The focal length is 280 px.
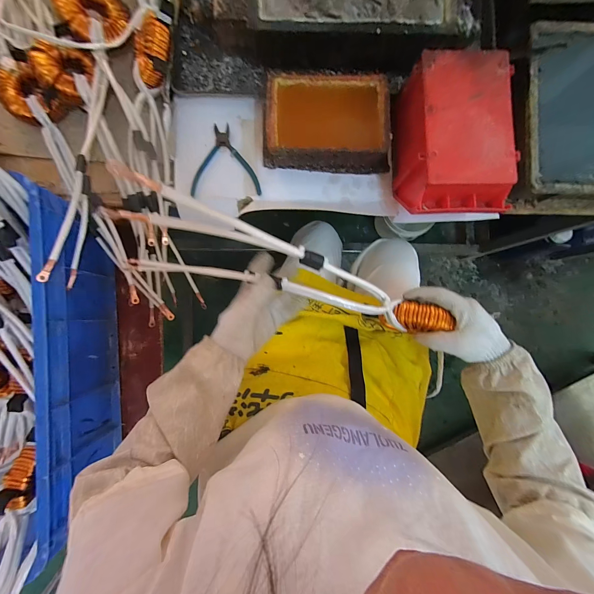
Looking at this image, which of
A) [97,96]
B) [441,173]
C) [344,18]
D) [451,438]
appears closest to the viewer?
[441,173]

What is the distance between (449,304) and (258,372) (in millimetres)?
298

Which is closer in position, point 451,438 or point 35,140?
point 35,140

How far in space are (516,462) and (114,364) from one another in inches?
28.31

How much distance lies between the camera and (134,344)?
614mm

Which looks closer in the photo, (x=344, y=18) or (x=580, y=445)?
(x=344, y=18)

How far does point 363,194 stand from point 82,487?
567mm

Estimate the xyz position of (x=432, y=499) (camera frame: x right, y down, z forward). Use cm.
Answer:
(11.7, 17.4, 24.1)

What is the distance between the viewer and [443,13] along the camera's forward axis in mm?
455

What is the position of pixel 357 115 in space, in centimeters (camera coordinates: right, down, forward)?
(10.1, -30.3, 46.6)

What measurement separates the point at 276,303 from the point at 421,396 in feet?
1.04

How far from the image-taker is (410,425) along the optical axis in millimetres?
470

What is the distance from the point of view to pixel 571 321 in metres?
1.20

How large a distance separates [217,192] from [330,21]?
33.0cm

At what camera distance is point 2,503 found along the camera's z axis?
39.3cm

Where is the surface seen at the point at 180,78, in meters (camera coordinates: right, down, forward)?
(-0.220, -0.411, 0.526)

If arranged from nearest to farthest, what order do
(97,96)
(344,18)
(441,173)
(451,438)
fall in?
1. (441,173)
2. (344,18)
3. (97,96)
4. (451,438)

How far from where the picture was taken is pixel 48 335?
439 millimetres

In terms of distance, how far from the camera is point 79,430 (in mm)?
496

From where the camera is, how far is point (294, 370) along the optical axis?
447 mm

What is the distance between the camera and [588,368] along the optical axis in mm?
1272

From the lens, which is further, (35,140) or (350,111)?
(35,140)

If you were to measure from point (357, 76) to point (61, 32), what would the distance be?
0.51 metres
